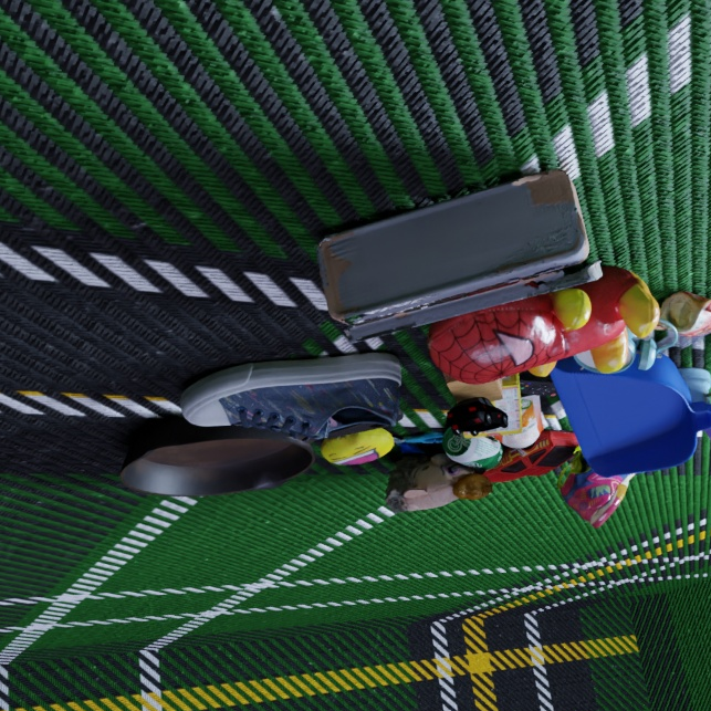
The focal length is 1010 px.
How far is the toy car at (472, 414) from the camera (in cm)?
107.8
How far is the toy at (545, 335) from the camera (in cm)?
95.1
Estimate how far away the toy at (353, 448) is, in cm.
130.0
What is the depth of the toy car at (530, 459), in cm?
147.9
